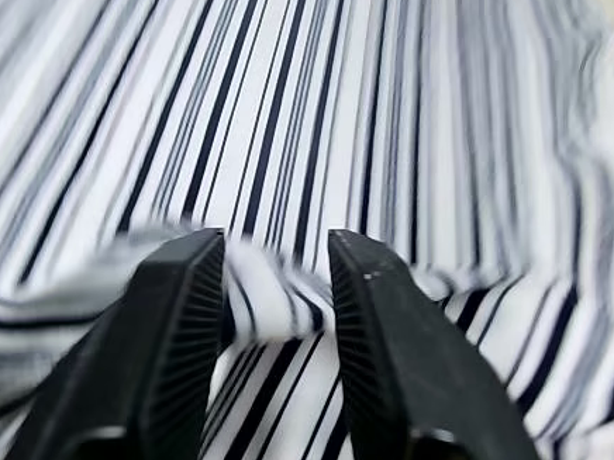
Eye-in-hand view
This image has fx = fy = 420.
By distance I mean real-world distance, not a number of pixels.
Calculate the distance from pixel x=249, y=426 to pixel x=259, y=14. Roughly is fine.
16 centimeters.
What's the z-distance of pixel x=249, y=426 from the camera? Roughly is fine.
11 centimeters.
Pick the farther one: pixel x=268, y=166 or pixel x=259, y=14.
Pixel x=259, y=14.
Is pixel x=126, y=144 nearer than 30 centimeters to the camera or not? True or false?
True.
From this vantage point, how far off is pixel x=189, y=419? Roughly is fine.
7 centimeters.
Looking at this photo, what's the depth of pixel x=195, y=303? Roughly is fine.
7 centimeters.
